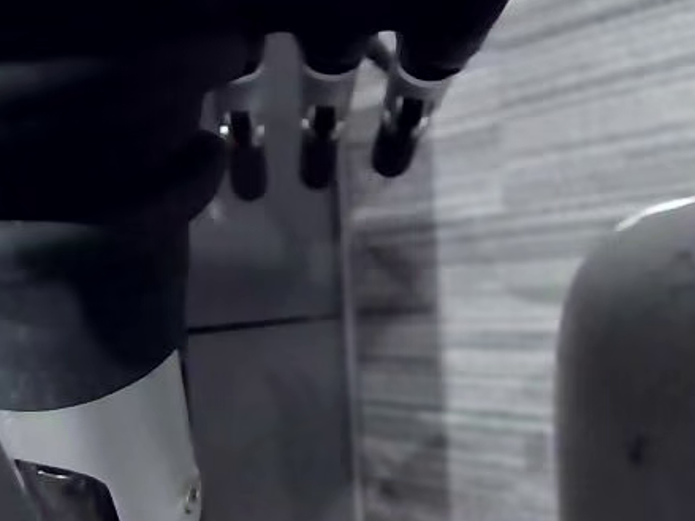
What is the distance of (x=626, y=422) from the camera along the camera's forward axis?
136mm

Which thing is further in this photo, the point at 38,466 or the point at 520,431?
the point at 520,431

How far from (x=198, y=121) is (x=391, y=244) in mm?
617

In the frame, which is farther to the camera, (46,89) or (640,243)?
(640,243)

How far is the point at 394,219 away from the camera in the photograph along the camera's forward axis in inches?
26.00

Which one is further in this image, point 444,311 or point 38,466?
point 444,311

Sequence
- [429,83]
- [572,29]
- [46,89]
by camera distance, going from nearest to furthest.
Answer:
[46,89], [429,83], [572,29]

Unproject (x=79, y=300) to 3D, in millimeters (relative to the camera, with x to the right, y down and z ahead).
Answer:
(-29, 4, 51)

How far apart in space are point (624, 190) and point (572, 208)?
0.169ft

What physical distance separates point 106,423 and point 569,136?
57.3 cm

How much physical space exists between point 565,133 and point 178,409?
563 millimetres

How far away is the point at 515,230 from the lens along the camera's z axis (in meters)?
0.57

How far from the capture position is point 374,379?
686 mm

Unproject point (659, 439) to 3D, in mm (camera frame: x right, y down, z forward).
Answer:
(84, 48, 132)

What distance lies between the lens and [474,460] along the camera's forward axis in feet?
1.99

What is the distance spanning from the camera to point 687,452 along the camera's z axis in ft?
0.42

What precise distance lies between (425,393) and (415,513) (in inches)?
6.66

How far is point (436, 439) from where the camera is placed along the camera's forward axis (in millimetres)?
637

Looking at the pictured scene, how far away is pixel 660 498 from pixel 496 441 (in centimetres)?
49.8

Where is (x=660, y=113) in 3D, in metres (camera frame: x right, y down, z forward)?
(0.315, -0.148, 0.491)

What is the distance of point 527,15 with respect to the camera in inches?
21.90

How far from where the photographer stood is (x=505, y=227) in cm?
57.9

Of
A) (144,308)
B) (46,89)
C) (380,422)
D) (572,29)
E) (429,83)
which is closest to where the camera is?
(46,89)
